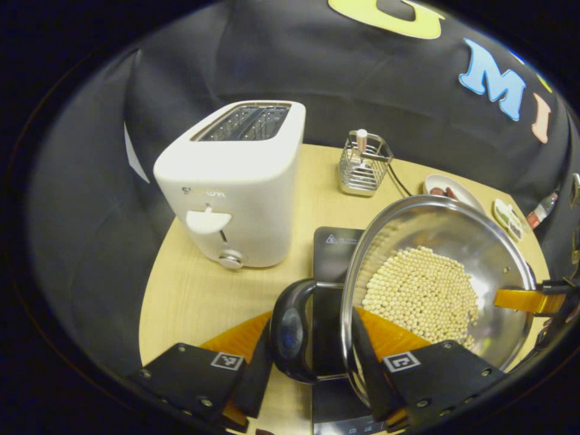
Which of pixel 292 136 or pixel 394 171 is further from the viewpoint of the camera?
pixel 394 171

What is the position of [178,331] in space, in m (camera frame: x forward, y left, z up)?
(0.175, 0.152, -0.163)

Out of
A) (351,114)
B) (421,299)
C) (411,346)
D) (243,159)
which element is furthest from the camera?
(351,114)

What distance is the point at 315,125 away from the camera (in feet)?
1.448

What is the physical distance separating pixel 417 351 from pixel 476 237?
22.8cm

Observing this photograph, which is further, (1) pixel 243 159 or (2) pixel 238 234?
(2) pixel 238 234

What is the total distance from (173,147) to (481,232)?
0.380m

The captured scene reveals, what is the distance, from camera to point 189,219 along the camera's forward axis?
0.463ft

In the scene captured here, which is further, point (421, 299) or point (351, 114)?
point (351, 114)

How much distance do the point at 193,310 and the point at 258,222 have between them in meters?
0.168

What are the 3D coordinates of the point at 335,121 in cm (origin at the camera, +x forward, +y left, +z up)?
(42.8, -10.8, 28.0)

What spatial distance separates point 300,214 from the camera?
1.045 ft

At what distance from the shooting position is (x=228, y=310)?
0.675 ft

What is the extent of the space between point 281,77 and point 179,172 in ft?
1.285

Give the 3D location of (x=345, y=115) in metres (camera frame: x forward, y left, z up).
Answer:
(0.410, -0.131, 0.294)

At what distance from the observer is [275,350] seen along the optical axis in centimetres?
9.4

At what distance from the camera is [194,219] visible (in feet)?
0.462

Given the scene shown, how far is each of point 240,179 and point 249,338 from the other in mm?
117

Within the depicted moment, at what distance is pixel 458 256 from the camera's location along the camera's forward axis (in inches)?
7.39

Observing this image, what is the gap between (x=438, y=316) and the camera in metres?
0.139

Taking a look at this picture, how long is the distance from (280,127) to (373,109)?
362 mm

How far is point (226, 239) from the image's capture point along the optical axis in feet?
0.614

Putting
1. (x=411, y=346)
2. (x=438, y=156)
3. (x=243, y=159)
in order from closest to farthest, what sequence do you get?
(x=411, y=346) < (x=243, y=159) < (x=438, y=156)
